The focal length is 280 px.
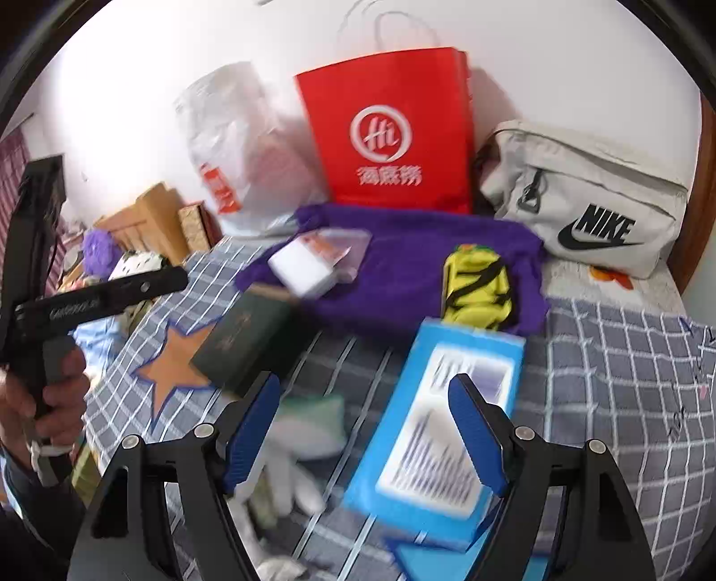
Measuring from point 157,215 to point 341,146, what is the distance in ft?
2.55

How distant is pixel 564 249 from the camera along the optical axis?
30.2cm

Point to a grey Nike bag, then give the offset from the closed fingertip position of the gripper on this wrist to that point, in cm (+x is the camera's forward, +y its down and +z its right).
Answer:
(591, 201), offset (11.4, -16.7, 28.8)

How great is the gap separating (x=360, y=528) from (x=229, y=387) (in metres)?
0.16

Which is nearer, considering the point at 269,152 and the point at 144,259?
the point at 269,152

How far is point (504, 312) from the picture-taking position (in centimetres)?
23.1

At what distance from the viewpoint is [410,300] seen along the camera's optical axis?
31.6cm

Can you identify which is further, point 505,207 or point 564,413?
point 505,207

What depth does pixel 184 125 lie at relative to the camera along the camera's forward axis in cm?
31.3

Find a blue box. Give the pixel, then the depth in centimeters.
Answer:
(443, 425), 16.5 centimeters

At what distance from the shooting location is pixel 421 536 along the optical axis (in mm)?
154

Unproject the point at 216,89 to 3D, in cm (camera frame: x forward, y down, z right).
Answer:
(26.5, -31.3, -21.4)

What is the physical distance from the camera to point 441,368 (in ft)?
0.63

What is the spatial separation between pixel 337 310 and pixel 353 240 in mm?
160

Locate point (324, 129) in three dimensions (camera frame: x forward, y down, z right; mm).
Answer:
(352, -262, -59)

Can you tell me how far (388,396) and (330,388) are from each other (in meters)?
0.06

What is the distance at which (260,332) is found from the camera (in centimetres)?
24.9

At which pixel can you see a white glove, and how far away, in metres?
[287, 465], 0.190 metres

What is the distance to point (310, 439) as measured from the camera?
0.669 ft

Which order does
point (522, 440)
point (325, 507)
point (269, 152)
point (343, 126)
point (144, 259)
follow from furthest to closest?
point (144, 259) > point (269, 152) > point (343, 126) > point (325, 507) > point (522, 440)
